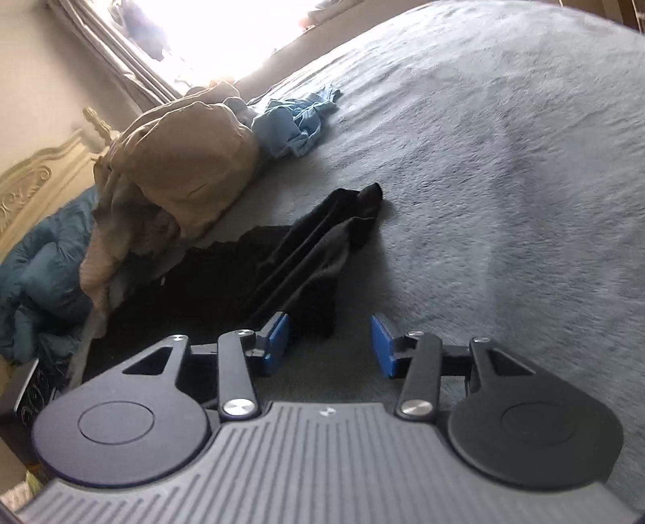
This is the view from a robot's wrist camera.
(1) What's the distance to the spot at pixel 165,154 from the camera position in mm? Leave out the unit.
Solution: 362
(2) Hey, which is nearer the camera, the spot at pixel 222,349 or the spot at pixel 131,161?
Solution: spot at pixel 222,349
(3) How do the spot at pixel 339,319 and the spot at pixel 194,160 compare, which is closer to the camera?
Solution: spot at pixel 339,319
